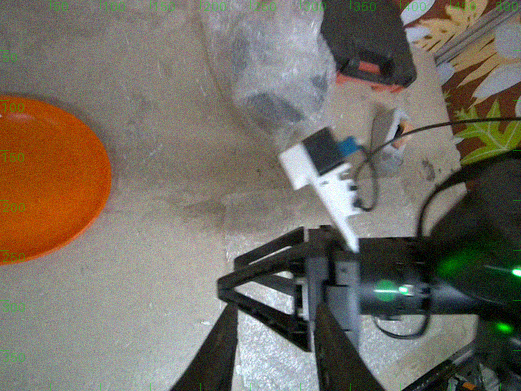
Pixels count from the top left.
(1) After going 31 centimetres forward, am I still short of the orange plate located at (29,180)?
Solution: No
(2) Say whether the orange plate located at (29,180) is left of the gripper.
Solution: Yes
